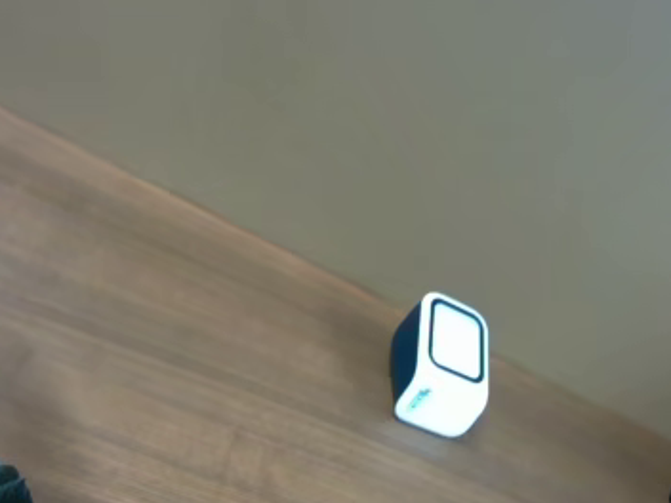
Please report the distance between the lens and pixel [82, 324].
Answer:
Around 0.502 m.
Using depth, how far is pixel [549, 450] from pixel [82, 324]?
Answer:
Around 0.527 m.
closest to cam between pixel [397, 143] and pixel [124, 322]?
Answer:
Pixel [124, 322].
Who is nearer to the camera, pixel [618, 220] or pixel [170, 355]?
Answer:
Pixel [170, 355].
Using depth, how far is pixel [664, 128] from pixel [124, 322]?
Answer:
Around 0.558 m.
